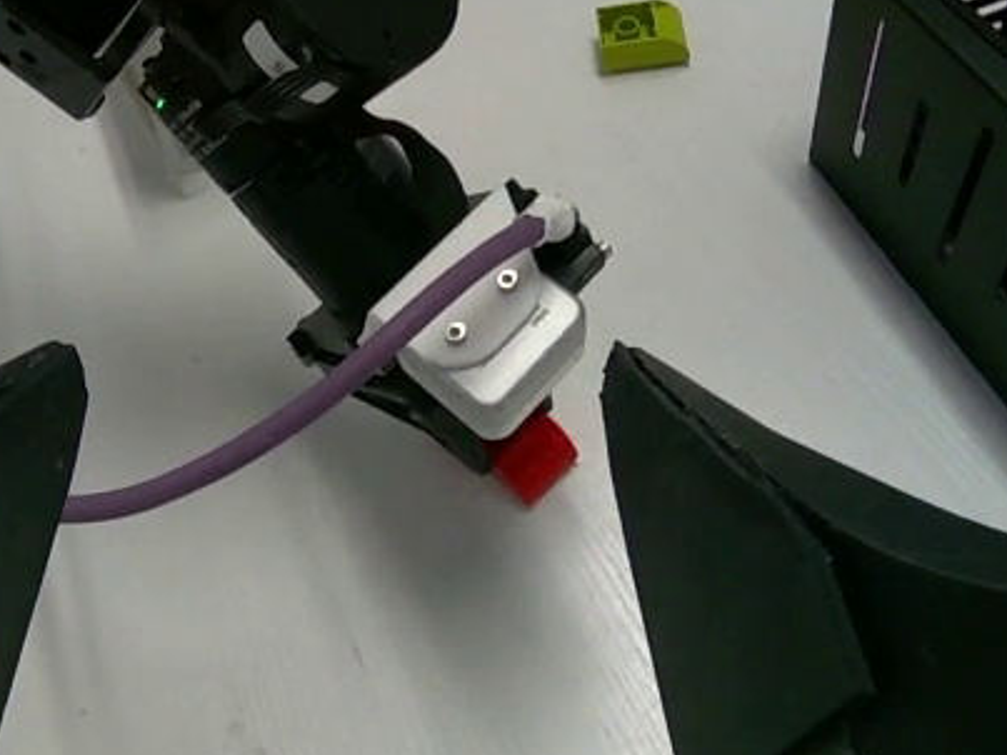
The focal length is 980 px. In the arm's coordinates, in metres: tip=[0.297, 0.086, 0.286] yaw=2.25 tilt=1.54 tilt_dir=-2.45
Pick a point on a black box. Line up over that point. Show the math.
Black box: at (1000, 83)
Going straight down, the gripper lands at: (512, 748)
Offset right in the picture ≈ 0.190 m
Offset up in the picture ≈ 0.170 m
Picture right, in the arm's axes = (cos(yaw), sin(yaw)) = (cos(2.25), sin(2.25)) = (-0.628, 0.778)
Picture up, in the arm's axes = (-sin(yaw), cos(yaw)) = (-0.778, -0.628)
Move = offset right · picture right + offset up · picture up = 0.190 · (-0.628, 0.778) + 0.170 · (-0.778, -0.628) = (-0.252, 0.041) m
New position = tip + move = (0.297, 0.086) + (-0.252, 0.041) = (0.045, 0.127) m
Distance to move = √((-0.252)² + 0.041²) = 0.255 m
Already lined up (within 0.02 m)? 0.255 ≥ 0.02, so no
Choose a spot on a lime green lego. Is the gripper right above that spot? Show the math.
Lime green lego: at (640, 33)
Going straight down, the gripper lands at: (512, 748)
Offset right in the picture ≈ 0.099 m
Offset up in the picture ≈ 0.356 m
Picture right, in the arm's axes = (cos(yaw), sin(yaw)) = (cos(2.25), sin(2.25)) = (-0.628, 0.778)
Picture up, in the arm's axes = (-sin(yaw), cos(yaw)) = (-0.778, -0.628)
Move = offset right · picture right + offset up · picture up = 0.099 · (-0.628, 0.778) + 0.356 · (-0.778, -0.628) = (-0.339, -0.147) m
New position = tip + move = (0.297, 0.086) + (-0.339, -0.147) = (-0.042, -0.061) m
Distance to move = √((-0.339)² + (-0.147)²) = 0.369 m
Lined up (within 0.02 m)? 0.369 ≥ 0.02, so no
